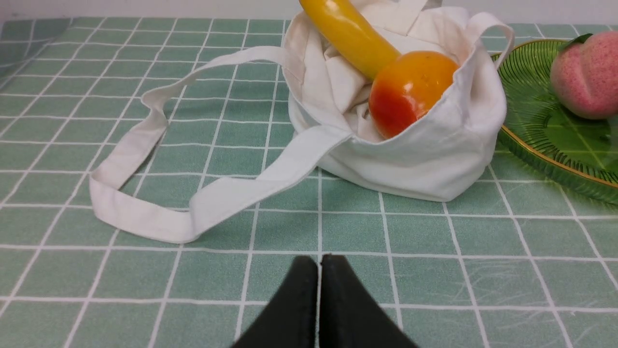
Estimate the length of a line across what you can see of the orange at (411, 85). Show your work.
Physical size ≈ 7.2 cm
Opposite edges: (371, 114), (450, 58)
Size in the image = √((450 − 371)² + (114 − 58)²) = 97 px
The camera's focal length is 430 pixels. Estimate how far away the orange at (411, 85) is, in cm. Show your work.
Distance = focal length × physical size ÷ size in the image = 430 × 7.2 ÷ 97 = 31.9 cm
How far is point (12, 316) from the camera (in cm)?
25.9
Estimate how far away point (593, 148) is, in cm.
38.0
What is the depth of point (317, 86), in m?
0.380
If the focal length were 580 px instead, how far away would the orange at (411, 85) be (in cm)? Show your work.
Distance = focal length × physical size ÷ size in the image = 580 × 7.2 ÷ 97 = 43.1 cm
